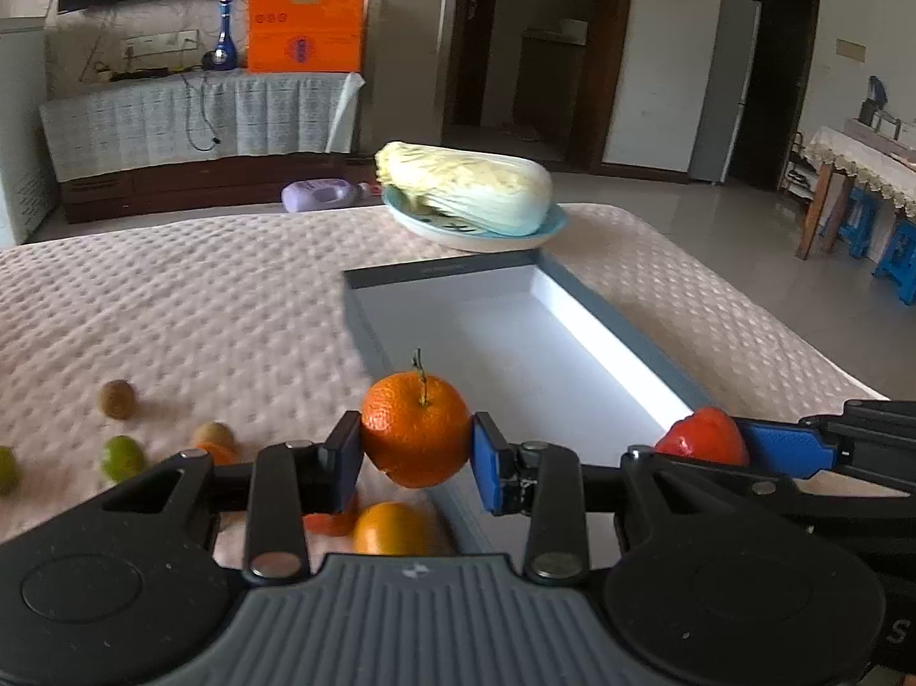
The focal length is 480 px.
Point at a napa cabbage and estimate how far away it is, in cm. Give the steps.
Position in the image: (463, 186)
Edge pixels: (458, 219), (467, 151)
Size in pixels = √((467 - 458)² + (219 - 151)²) = 69 px
Real size ≈ 7.5 cm
Distance = focal length · real size / size in pixels = 480 · 7.5 / 69 = 52.2 cm
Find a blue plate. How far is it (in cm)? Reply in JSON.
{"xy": [552, 225], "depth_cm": 49.0}
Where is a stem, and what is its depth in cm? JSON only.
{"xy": [424, 381], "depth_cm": 15.0}
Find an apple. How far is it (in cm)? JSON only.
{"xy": [703, 438], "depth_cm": 12.6}
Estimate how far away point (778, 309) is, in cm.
155.1
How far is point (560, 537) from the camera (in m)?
0.065
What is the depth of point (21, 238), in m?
1.280
